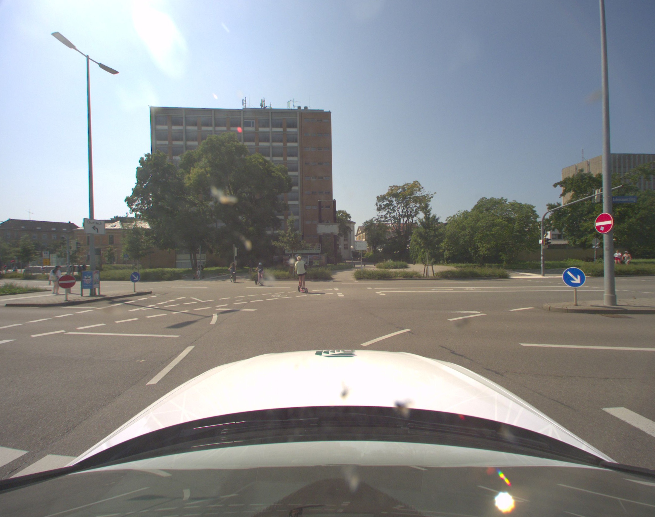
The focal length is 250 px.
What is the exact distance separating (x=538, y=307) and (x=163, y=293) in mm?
16883

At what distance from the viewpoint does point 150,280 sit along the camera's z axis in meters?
25.9

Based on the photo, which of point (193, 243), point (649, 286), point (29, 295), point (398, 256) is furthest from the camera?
point (398, 256)

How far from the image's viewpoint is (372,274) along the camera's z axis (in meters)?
21.9

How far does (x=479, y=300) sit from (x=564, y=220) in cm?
3432

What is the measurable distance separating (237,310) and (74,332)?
12.3 feet

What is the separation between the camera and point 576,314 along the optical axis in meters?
6.60

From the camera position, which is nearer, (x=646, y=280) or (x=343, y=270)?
(x=646, y=280)

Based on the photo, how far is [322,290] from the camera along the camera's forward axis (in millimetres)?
13861

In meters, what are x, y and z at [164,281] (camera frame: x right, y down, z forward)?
(-17.19, 2.47, 25.15)

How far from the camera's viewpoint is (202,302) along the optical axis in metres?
10.1

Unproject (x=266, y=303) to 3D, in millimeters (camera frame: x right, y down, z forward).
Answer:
(-2554, 1769, 9504)

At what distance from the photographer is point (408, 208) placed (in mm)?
57774

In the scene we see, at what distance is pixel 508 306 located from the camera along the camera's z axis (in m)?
7.86

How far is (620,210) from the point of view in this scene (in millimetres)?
25933

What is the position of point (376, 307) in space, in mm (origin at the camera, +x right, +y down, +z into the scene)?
(1448, 1647, 8034)

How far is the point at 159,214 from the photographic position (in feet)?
99.8

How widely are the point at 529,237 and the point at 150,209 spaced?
4488 centimetres

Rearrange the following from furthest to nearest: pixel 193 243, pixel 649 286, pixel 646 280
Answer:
pixel 193 243 → pixel 646 280 → pixel 649 286

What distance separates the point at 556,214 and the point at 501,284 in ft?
79.9

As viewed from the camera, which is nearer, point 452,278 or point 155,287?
point 155,287

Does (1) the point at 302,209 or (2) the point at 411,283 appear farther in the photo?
(1) the point at 302,209

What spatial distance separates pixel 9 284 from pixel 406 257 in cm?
5153
